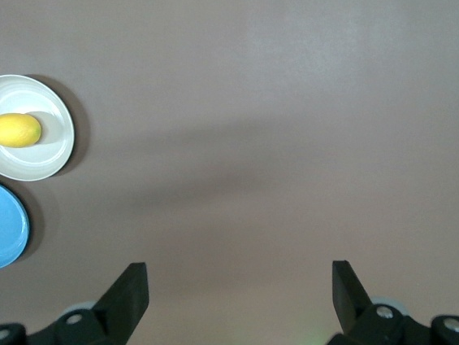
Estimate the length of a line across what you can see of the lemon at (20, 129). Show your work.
Physical size: about 5.9 cm
Edges: (20, 114), (20, 146)
Size in the image = 146 - 114 = 32 px
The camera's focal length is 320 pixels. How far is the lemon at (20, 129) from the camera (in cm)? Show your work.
Distance from the camera = focal length * physical size / size in the image = 320 * 5.9 / 32 = 59.0 cm
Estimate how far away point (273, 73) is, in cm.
57.1
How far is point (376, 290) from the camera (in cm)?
65.2
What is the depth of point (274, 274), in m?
0.651
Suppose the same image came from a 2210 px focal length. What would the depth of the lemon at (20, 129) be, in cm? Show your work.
Distance from the camera = focal length * physical size / size in the image = 2210 * 5.9 / 32 = 407.5 cm
